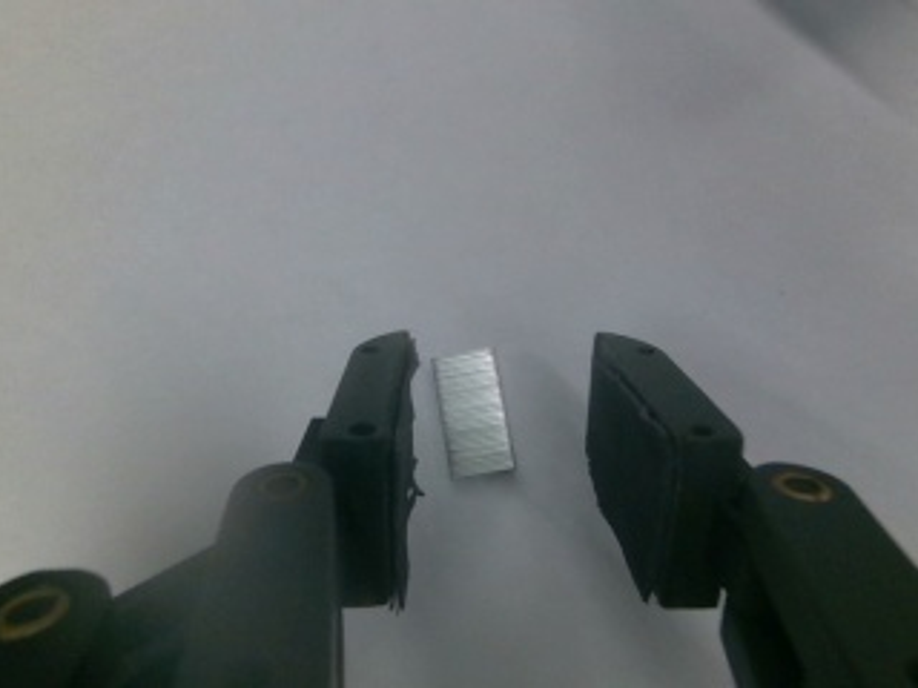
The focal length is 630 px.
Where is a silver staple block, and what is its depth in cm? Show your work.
Location: (466, 374)
Edges: (461, 357), (484, 472)
Size in the image = sqrt((484 - 461)**2 + (472 - 357)**2) = 117 px
True size ~ 2.3 cm
Distance = focal length * true size / size in the image = 630 * 2.3 / 117 = 12.4 cm
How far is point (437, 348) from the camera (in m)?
0.133
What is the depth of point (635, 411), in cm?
7.9
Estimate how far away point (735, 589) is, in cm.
6.8
